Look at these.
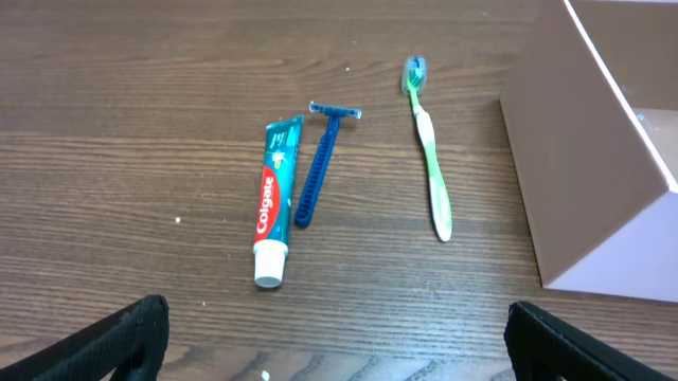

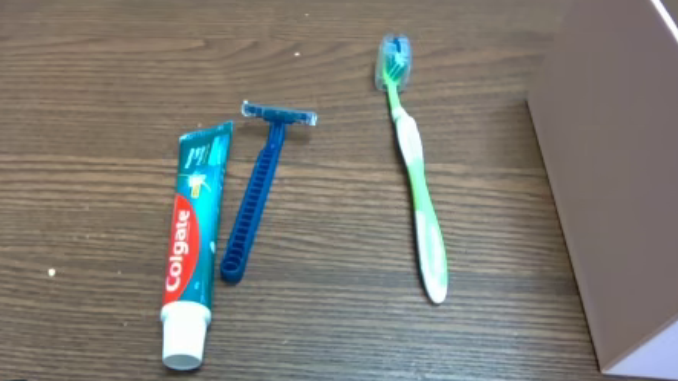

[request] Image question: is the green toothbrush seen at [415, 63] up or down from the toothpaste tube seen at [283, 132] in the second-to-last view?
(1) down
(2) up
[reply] (2) up
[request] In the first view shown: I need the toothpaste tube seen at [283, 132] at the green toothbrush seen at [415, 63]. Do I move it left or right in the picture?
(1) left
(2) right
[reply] (2) right
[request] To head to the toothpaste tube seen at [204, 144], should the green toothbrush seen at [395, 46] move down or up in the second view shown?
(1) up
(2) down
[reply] (2) down
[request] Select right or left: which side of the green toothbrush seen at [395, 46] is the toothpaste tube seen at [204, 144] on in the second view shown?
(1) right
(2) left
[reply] (2) left
